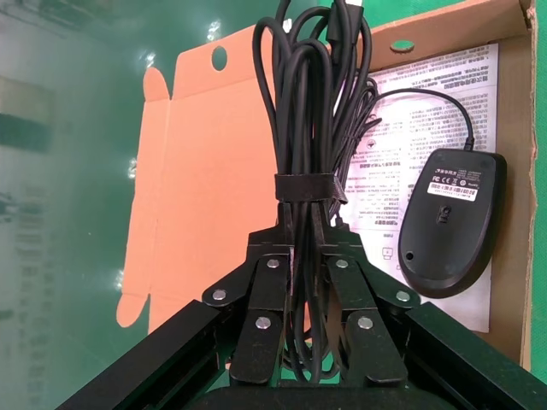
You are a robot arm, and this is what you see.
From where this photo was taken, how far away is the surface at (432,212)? From the lens, the surface at (432,212) is about 248 millimetres away.
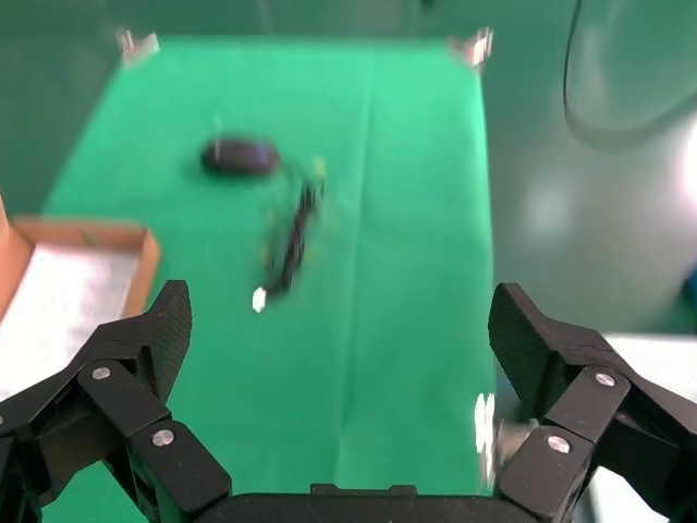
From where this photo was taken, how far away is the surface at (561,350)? From the lens, the surface at (561,350) is about 123 millimetres away.
